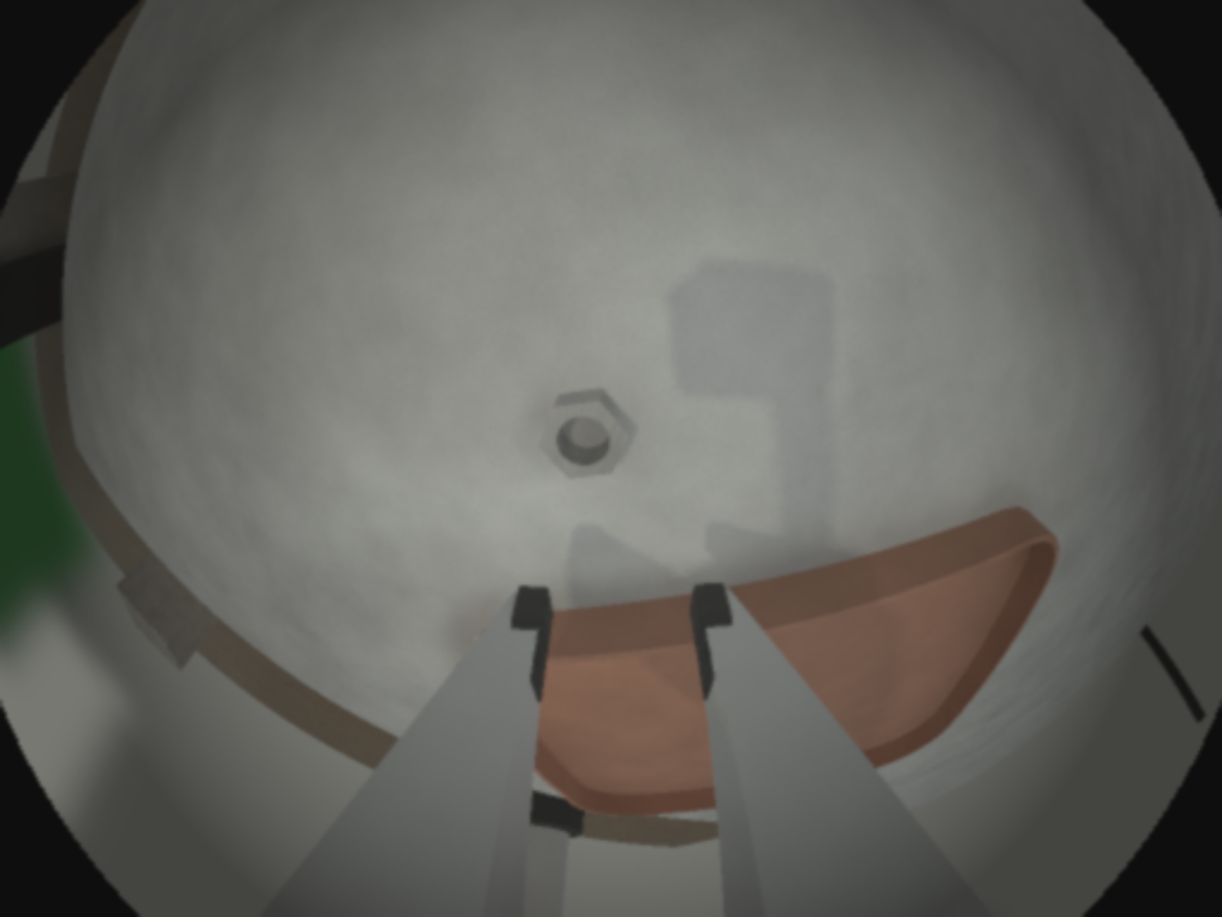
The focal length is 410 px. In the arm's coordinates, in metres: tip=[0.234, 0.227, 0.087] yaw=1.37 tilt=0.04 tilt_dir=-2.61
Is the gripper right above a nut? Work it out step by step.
Nut: at (576, 454)
Where the gripper would land: (623, 510)
Error right in the picture ≈ -0.012 m
Error up in the picture ≈ 0.021 m
Picture right, in the arm's axes = (cos(yaw), sin(yaw)) = (cos(1.37), sin(1.37)) = (0.199, 0.980)
Picture up, in the arm's axes = (-sin(yaw), cos(yaw)) = (-0.980, 0.199)
Move = error right × picture right + error up × picture up = -0.012 × (0.199, 0.980) + 0.021 × (-0.980, 0.199) = (-0.023, -0.008) m
Target = tip + move = (0.234, 0.227) + (-0.023, -0.008) = (0.211, 0.219) m
Distance to move = √((-0.023)² + (-0.008)²) = 0.024 m
Lined up (within 0.02 m)? 0.024 ≥ 0.02, so no
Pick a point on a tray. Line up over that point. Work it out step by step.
Tray: at (853, 665)
Where the gripper would land: (623, 510)
Error right in the picture ≈ 0.110 m
Error up in the picture ≈ -0.092 m
Picture right, in the arm's axes = (cos(yaw), sin(yaw)) = (cos(1.37), sin(1.37)) = (0.199, 0.980)
Picture up, in the arm's axes = (-sin(yaw), cos(yaw)) = (-0.980, 0.199)
Move = error right × picture right + error up × picture up = 0.110 × (0.199, 0.980) + (-0.092) × (-0.980, 0.199) = (0.112, 0.089) m
Target = tip + move = (0.234, 0.227) + (0.112, 0.089) = (0.346, 0.316) m
Distance to move = √(0.112² + 0.089²) = 0.143 m
Lined up before the move (within 0.02 m)? 0.143 ≥ 0.02, so no
